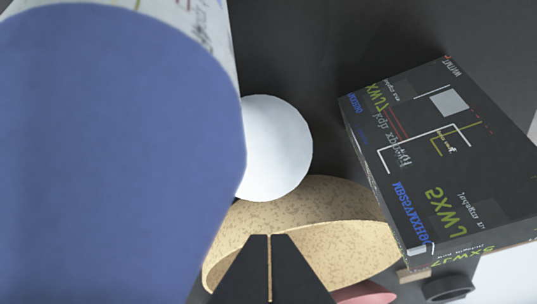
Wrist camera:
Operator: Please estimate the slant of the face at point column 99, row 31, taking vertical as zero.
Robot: About 0°.
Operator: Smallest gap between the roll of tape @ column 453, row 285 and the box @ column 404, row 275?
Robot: About 0.107 m.
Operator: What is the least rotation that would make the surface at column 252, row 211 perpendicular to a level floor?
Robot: About 14°.
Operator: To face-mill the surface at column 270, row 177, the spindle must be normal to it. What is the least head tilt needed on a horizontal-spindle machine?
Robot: About 67°.
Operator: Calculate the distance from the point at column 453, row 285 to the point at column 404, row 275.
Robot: About 0.164 m.
